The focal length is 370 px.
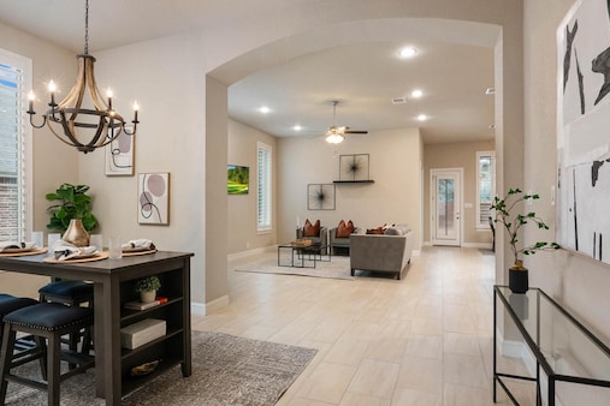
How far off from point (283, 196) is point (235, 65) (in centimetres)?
621

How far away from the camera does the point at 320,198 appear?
9814 millimetres

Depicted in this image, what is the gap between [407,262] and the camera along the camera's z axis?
7.13 m

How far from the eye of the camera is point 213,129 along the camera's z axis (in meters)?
4.21

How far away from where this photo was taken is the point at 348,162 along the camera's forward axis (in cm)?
968

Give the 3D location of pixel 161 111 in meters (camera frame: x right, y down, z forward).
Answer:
(-1.67, -1.07, 4.27)

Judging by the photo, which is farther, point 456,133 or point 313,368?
point 456,133

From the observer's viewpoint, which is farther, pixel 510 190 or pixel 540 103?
pixel 510 190

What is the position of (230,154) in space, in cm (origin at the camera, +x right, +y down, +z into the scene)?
(-162, -104, 793)

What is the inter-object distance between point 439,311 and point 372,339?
52.7 inches

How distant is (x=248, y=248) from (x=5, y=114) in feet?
18.0

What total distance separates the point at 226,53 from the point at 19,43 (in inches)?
90.6

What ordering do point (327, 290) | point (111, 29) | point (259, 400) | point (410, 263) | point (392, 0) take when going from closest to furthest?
point (259, 400) → point (392, 0) → point (111, 29) → point (327, 290) → point (410, 263)

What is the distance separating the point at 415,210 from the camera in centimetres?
914

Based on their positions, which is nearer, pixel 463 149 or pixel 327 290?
pixel 327 290

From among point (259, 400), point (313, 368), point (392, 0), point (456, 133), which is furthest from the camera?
point (456, 133)

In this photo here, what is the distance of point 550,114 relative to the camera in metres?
2.25

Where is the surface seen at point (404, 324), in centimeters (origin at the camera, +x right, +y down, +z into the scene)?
(100, 124, 375)

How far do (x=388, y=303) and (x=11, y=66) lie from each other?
503 cm

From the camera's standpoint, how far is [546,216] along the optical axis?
2309mm

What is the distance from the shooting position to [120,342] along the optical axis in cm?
204

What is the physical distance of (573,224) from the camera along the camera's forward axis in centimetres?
177

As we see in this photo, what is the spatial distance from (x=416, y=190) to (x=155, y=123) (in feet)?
21.6
